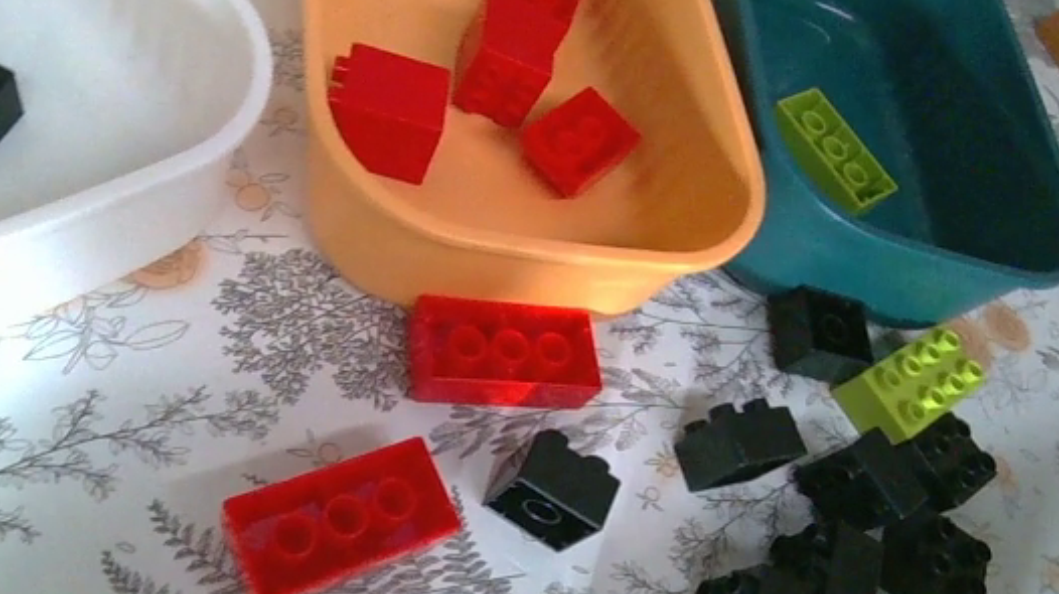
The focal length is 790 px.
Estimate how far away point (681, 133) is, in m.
0.31
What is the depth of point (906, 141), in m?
0.42
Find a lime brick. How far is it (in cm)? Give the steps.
Location: (818, 135)
Edge pixels: (786, 98), (873, 205)
Apparent size = sqrt((873 - 786)^2 + (205 - 98)^2) = 138 px
True size ≈ 6.5 cm
Depth = focal length * true size / apparent size = 790 * 6.5 / 138 = 37.2 cm
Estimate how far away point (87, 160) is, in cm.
26.9
